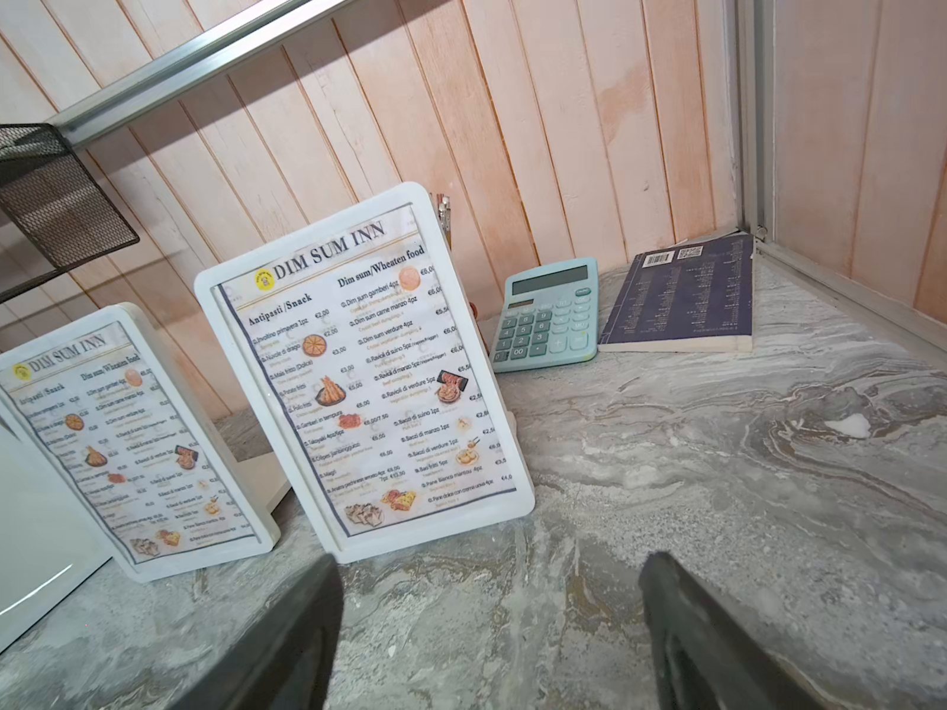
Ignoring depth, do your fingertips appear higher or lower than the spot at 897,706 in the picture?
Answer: Higher
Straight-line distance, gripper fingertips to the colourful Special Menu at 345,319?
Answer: Approx. 217 mm
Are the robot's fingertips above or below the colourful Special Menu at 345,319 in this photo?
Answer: Below
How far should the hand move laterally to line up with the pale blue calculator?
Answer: Right by 56 mm
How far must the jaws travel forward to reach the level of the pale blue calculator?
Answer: Approx. 361 mm
